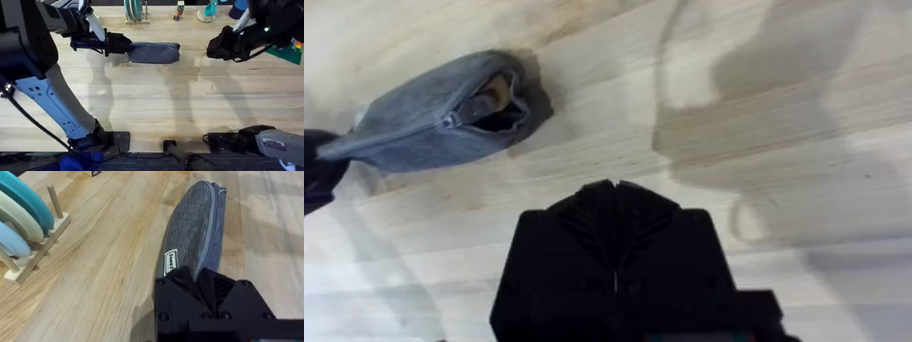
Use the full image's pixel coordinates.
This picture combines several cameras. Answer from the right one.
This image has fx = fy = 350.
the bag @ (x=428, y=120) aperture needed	9 centimetres
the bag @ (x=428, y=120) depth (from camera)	27 centimetres
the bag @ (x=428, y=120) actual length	18 centimetres
